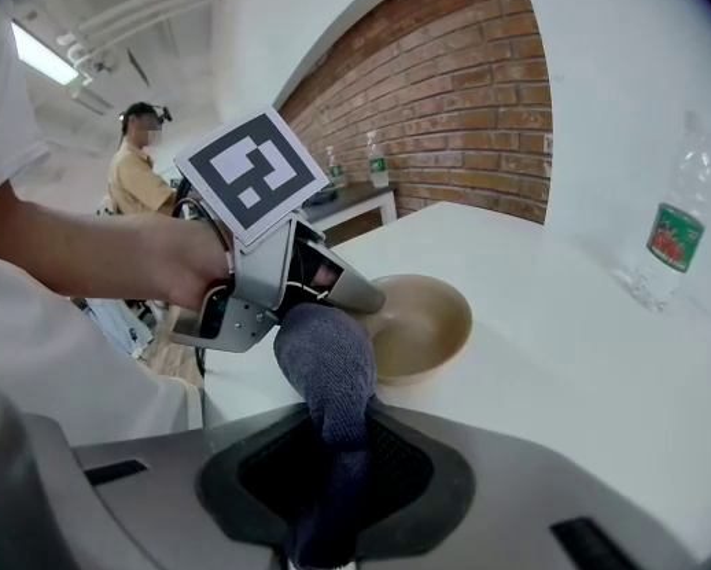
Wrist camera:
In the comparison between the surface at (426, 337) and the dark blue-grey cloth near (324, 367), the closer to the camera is the dark blue-grey cloth near (324, 367).
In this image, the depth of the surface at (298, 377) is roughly 0.095 m.
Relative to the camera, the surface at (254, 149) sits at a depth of 0.095 m.
